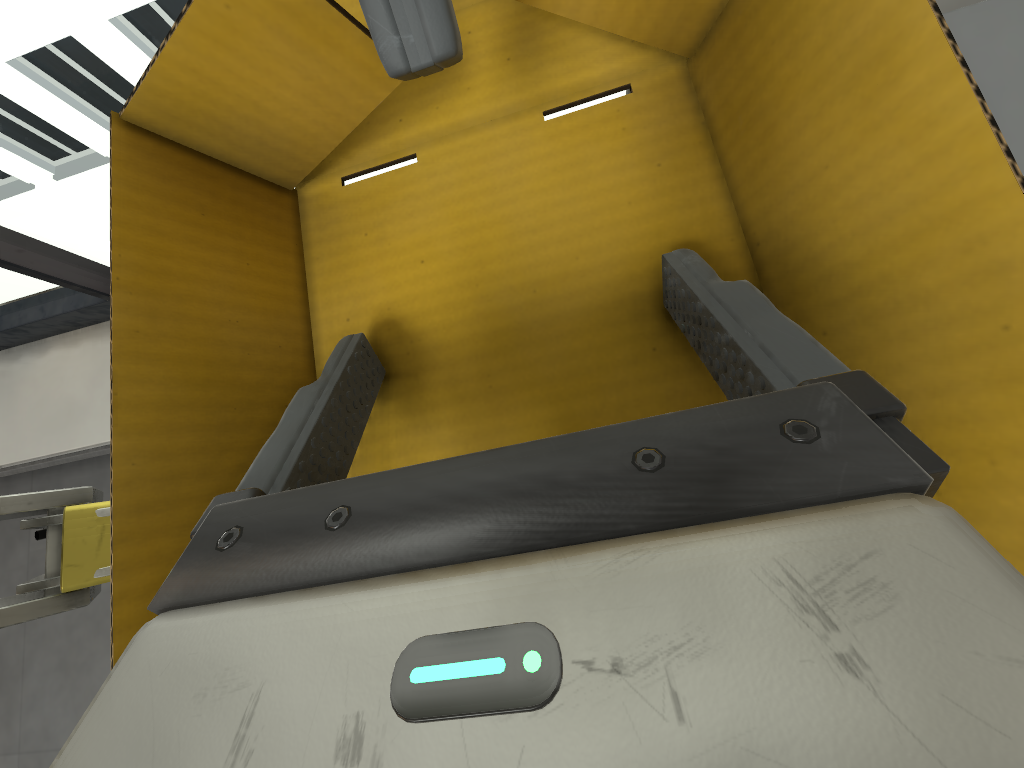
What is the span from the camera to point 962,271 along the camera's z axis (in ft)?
0.305

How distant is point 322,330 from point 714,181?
0.168 metres

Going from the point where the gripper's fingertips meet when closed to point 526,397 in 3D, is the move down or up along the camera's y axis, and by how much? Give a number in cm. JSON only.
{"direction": "down", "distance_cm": 3.0}

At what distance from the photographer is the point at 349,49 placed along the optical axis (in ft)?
0.417

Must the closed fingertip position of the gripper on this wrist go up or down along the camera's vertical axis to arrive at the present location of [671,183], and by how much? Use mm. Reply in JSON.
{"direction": "up", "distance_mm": 53}

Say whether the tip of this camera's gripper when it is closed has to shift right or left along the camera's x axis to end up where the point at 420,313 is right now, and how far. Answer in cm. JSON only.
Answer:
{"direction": "left", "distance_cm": 3.7}

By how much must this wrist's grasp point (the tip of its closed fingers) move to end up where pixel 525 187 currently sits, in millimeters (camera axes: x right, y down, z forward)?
(6, -56, 15)

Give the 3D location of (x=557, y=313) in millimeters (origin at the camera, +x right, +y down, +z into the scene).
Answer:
(18, -27, 155)

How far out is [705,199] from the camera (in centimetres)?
15.2

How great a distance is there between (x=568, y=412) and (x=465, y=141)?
0.126m

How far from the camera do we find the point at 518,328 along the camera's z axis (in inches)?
6.19

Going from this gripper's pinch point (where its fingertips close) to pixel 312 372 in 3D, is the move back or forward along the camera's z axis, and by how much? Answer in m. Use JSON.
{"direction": "forward", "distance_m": 0.019}

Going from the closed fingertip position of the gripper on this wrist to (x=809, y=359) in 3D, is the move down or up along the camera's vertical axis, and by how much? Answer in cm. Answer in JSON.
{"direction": "down", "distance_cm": 2.0}

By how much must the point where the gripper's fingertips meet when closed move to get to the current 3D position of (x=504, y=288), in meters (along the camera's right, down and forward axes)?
(-0.003, -0.014, 0.010)

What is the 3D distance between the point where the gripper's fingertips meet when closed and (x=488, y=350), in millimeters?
16

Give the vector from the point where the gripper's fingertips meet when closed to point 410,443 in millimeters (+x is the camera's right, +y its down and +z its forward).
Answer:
(-39, 48, 7)

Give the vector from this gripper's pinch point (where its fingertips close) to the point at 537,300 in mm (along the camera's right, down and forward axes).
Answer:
(10, -8, 7)

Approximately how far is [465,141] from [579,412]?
127 mm

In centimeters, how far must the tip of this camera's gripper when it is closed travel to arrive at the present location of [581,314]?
2.7

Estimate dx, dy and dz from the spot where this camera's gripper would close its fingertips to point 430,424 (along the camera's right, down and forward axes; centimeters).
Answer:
(-3.2, 4.1, 0.7)
